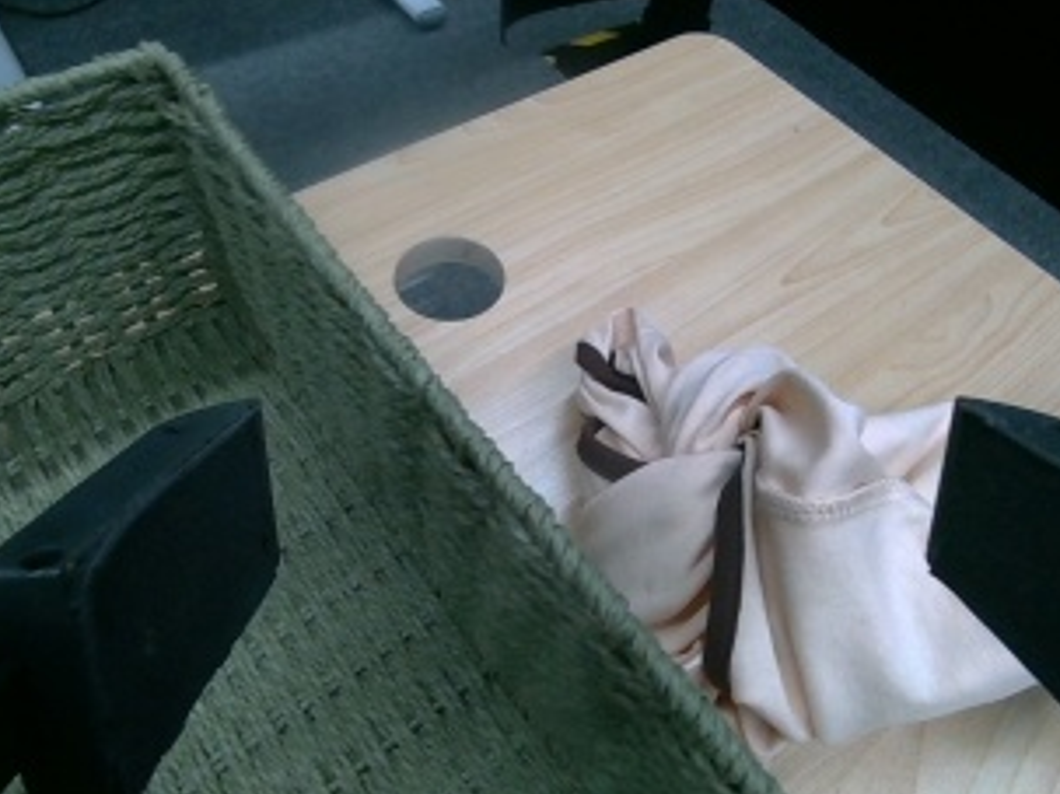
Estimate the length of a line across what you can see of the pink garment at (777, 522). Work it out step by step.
True size ~ 11.8 cm
Edge pixels: (726, 349), (841, 739)
Size in pixels = sqrt((841 - 726)**2 + (739 - 349)**2) = 407 px
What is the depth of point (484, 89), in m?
1.431
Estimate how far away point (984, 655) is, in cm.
20.0
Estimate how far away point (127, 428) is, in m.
0.281
